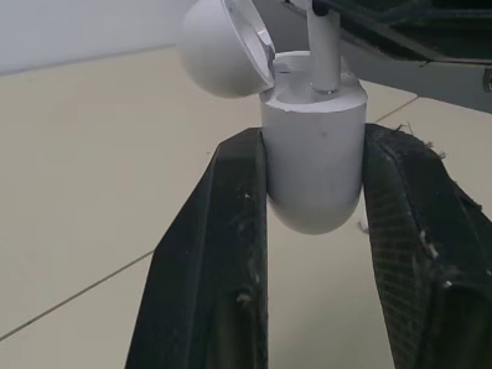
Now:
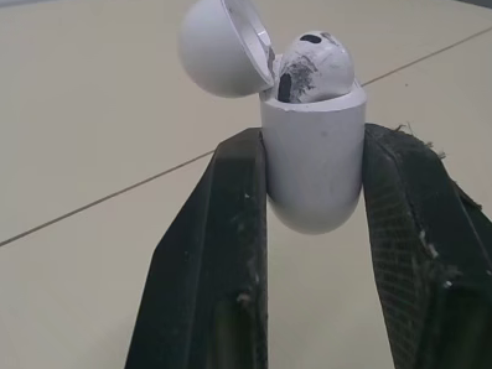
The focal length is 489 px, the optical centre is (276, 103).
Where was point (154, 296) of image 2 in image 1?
on the gripper
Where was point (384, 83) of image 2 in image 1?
hidden
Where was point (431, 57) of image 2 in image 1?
hidden
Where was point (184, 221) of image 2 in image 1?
on the gripper
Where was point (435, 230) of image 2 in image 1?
on the gripper
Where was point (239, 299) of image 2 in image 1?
on the gripper
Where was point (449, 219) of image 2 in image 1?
on the gripper
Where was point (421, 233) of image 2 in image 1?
on the gripper
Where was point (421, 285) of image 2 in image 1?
on the gripper
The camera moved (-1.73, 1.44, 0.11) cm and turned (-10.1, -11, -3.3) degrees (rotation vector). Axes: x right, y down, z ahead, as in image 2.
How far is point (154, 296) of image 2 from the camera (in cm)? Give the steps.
Match in image 1: it moves with the camera, so can't triangulate
Depth by eye ≈ 6.0 cm
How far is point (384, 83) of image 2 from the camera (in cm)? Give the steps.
Match in image 1: hidden, so can't triangulate
Depth by eye ≈ 42.7 cm
